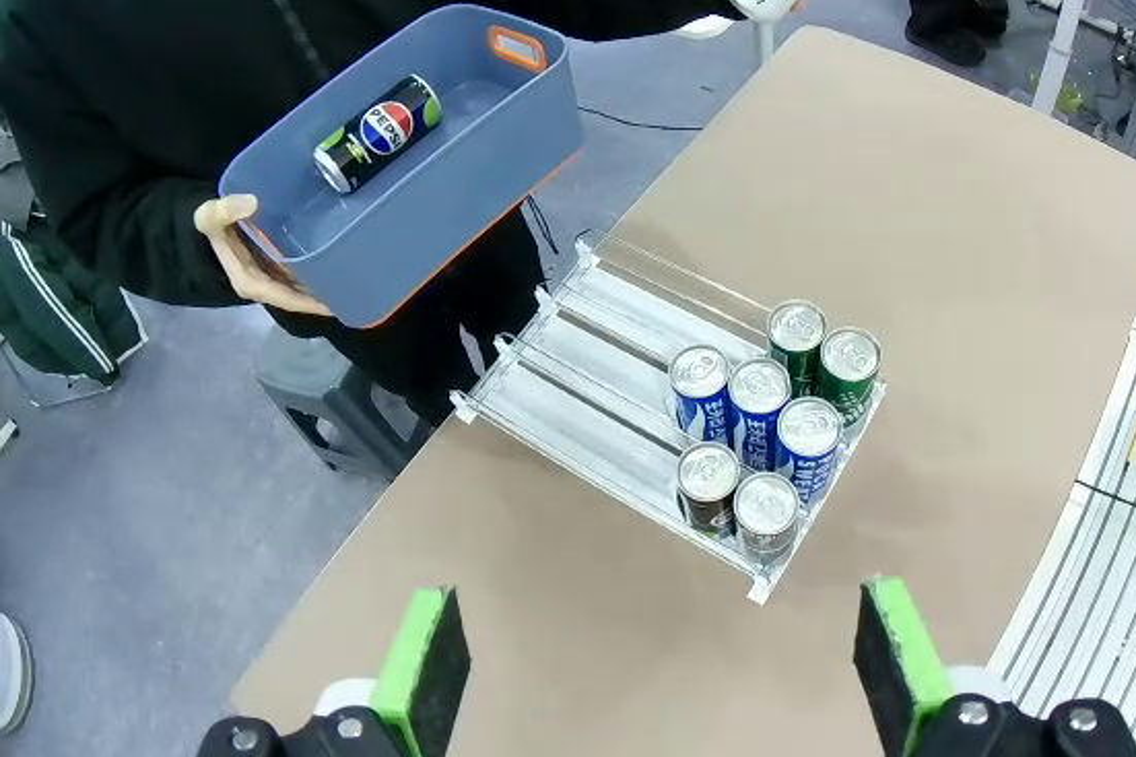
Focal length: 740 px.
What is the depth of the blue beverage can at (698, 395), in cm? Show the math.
Physical size ~ 4.5 cm
Edge pixels: (675, 398), (728, 393)
Size in the image = sqrt((728 - 675)**2 + (398 - 393)**2) = 53 px
Depth = focal length * physical size / size in the image = 740 * 4.5 / 53 = 62.8 cm
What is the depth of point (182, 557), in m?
1.68
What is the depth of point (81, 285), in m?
1.69
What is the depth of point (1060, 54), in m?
1.58
